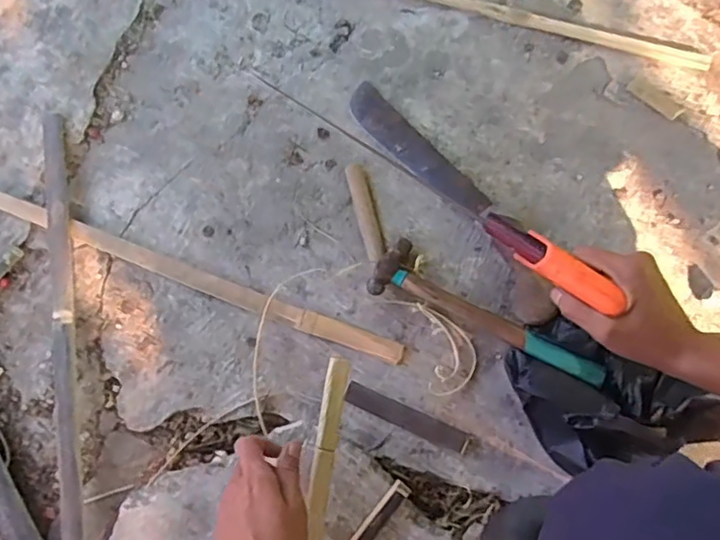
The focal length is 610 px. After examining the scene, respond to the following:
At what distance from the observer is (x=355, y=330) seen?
0.730 meters

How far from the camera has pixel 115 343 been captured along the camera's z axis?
2.509 ft

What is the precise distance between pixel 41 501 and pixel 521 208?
0.681m

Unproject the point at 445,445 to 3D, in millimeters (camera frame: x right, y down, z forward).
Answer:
(96, 198, 683)

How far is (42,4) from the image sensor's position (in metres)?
0.955

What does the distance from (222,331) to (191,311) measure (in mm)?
50

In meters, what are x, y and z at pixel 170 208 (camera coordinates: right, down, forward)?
(-0.255, -0.082, 0.818)

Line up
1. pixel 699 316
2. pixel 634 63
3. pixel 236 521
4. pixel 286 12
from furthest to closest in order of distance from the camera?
pixel 286 12
pixel 634 63
pixel 699 316
pixel 236 521

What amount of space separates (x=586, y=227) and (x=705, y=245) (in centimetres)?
14.0

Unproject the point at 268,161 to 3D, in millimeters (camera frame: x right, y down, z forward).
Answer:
(-125, -149, 836)

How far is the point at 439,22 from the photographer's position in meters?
0.879

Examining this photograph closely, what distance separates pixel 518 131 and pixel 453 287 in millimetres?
237

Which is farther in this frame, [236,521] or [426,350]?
[426,350]

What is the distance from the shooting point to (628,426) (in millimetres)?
625

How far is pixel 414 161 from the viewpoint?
795mm

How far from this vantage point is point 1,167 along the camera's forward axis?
0.872 meters

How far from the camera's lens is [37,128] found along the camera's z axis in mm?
881

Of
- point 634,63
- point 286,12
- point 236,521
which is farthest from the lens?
point 286,12

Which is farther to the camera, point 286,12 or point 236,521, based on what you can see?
point 286,12

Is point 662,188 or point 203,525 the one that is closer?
point 203,525

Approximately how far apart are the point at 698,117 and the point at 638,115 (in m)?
0.075

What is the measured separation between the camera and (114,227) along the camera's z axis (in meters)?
0.825

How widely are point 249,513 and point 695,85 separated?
755 millimetres
